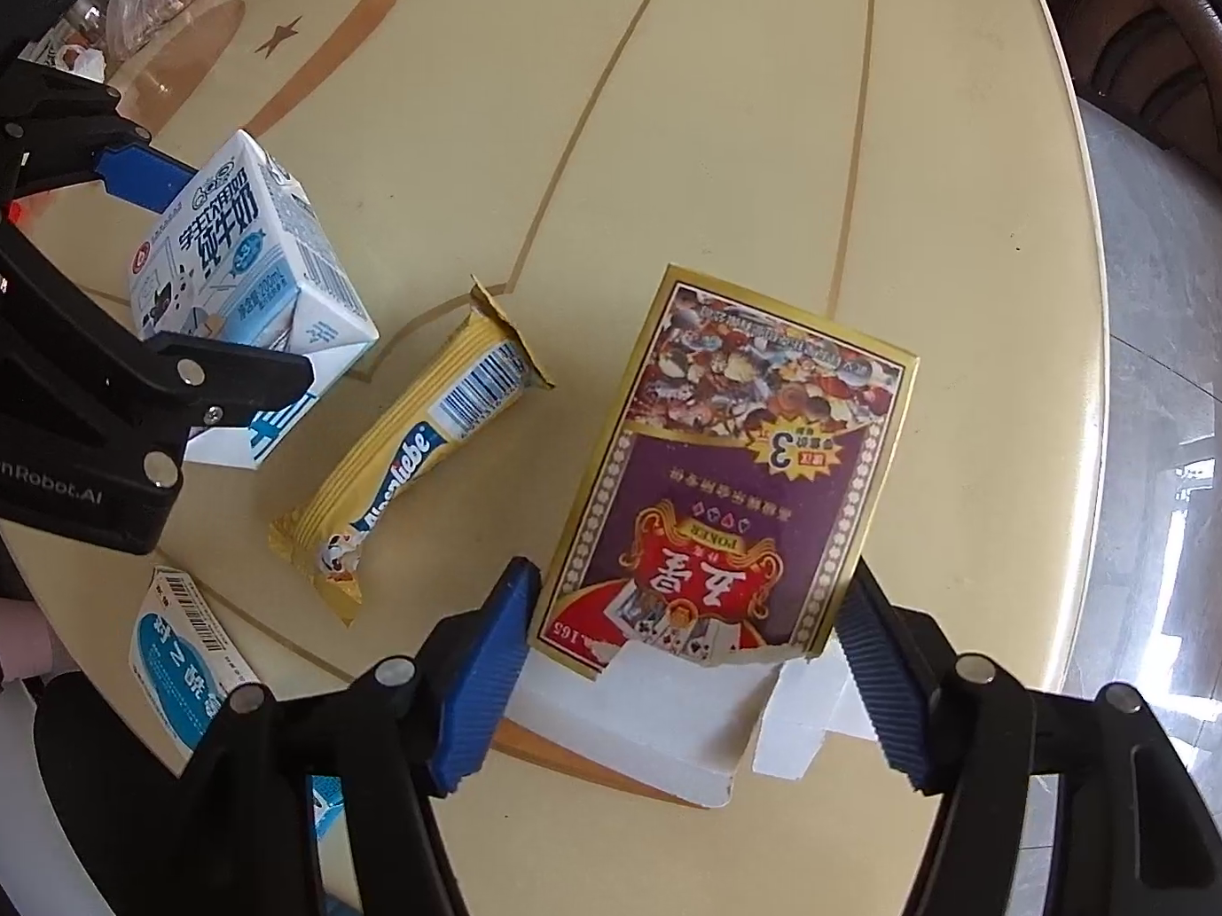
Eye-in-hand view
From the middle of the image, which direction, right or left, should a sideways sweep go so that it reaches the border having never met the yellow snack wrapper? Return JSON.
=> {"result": "right"}
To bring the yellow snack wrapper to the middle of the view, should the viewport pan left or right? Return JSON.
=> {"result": "left"}
